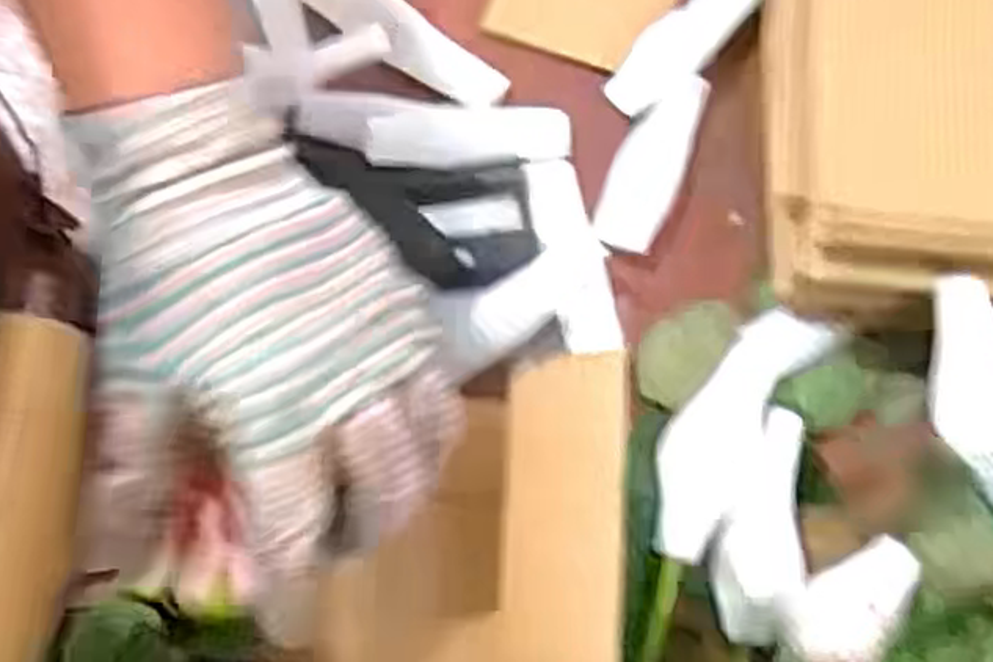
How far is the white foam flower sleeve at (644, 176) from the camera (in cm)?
46.1
